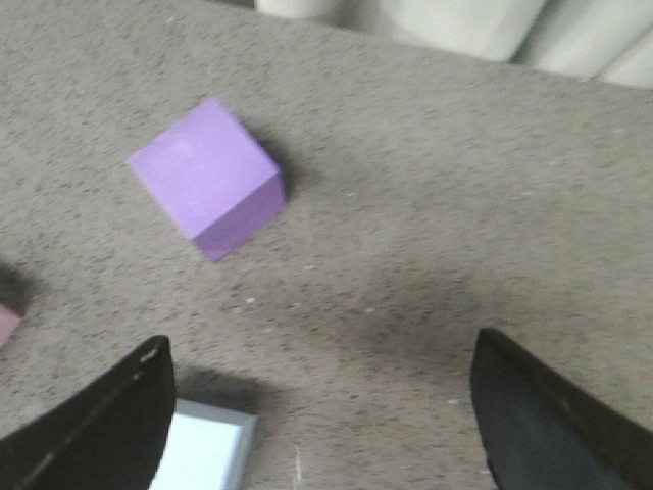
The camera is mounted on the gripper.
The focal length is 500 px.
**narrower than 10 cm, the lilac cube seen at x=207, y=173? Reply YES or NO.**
YES

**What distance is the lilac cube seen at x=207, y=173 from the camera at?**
The lilac cube seen at x=207, y=173 sits about 270 mm away.

